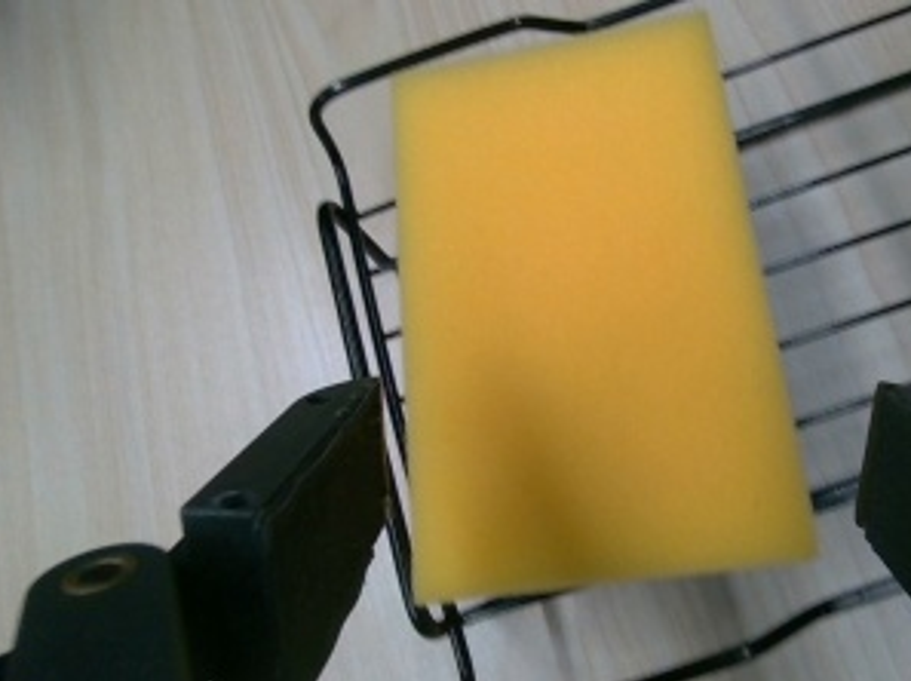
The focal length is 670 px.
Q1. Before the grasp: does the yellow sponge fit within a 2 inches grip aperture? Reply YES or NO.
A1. NO

